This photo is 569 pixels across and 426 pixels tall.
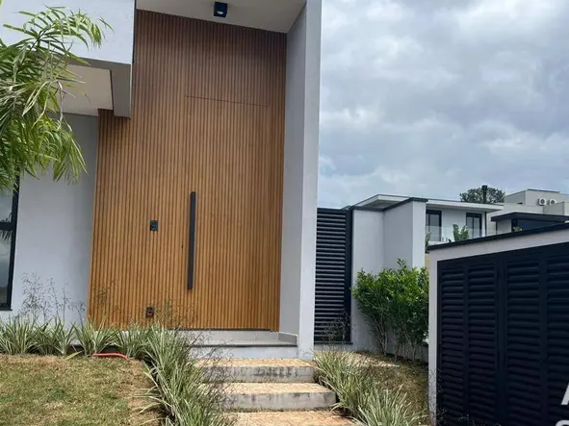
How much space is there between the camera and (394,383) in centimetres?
608

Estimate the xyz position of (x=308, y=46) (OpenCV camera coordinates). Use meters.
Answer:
(0.32, -2.10, 6.94)

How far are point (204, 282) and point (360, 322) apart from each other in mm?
3271

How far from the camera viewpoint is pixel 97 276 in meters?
6.95

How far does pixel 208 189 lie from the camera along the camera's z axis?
7425mm

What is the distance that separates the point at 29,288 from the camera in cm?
701

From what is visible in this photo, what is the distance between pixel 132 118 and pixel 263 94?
1.82m

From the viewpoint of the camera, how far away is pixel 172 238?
7.24 metres

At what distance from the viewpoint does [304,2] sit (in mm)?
7103

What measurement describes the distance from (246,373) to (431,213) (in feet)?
85.0

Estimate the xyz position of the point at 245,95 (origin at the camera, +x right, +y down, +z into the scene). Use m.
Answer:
(-0.54, -1.64, 7.73)

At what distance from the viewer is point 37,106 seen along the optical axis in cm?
343

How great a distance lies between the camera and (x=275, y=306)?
730 cm

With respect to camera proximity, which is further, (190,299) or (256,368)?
(190,299)

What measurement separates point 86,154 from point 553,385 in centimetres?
620

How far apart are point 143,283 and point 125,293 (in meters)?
0.26

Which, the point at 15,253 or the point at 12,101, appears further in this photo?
the point at 15,253

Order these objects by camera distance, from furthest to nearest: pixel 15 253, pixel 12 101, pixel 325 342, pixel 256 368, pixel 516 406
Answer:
pixel 325 342, pixel 15 253, pixel 256 368, pixel 516 406, pixel 12 101

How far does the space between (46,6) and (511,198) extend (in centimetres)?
3765

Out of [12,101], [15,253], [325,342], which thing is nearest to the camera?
[12,101]

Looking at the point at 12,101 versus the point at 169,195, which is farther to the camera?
the point at 169,195

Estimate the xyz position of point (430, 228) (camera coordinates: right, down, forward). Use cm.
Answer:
(824, 86, 2964)

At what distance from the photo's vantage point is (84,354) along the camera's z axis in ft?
18.1
